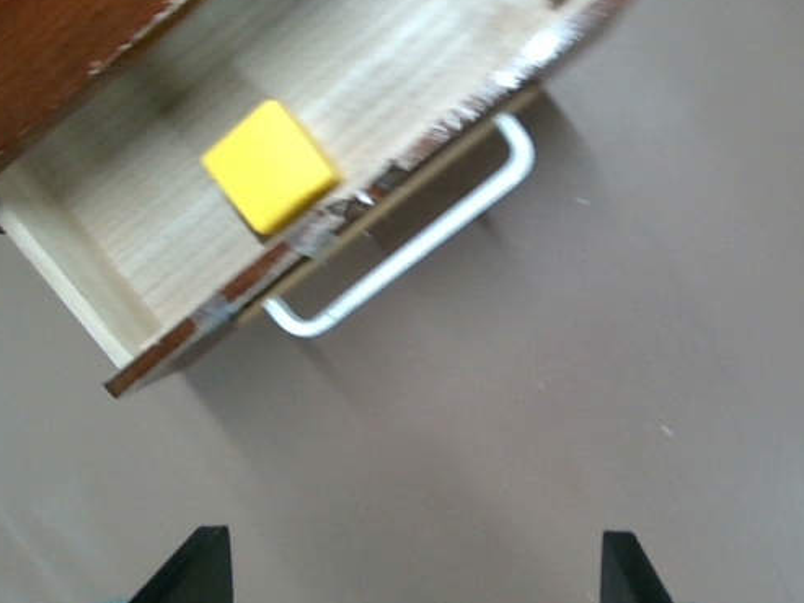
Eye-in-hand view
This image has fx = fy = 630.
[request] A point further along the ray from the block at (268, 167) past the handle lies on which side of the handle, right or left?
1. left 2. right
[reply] 2
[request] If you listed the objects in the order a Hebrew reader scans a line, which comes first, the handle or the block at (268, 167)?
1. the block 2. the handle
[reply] 2
